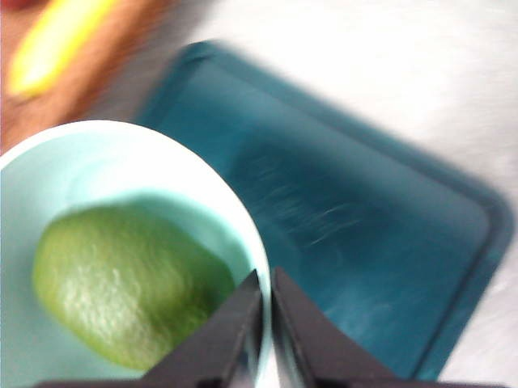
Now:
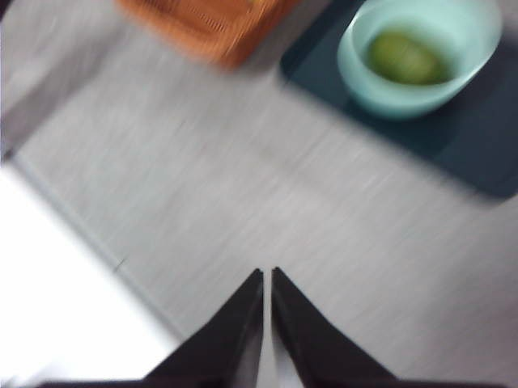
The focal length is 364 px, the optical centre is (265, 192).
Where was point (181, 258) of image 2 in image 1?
out of view
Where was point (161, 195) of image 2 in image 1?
out of view
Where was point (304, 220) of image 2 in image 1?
out of view
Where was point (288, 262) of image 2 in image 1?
out of view
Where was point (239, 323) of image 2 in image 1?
on the gripper
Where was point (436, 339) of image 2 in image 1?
out of view
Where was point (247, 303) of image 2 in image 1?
on the gripper
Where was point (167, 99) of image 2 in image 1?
out of view
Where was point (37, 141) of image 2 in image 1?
out of view
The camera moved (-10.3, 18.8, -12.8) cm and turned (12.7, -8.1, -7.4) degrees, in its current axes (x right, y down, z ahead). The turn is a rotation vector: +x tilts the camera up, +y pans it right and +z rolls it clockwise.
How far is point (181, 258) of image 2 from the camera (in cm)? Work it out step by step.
Same point in image 1: out of view, so can't triangulate
Estimated depth ≈ 35.0 cm
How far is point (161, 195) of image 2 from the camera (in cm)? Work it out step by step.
Same point in image 1: out of view, so can't triangulate
Estimated depth ≈ 38.3 cm
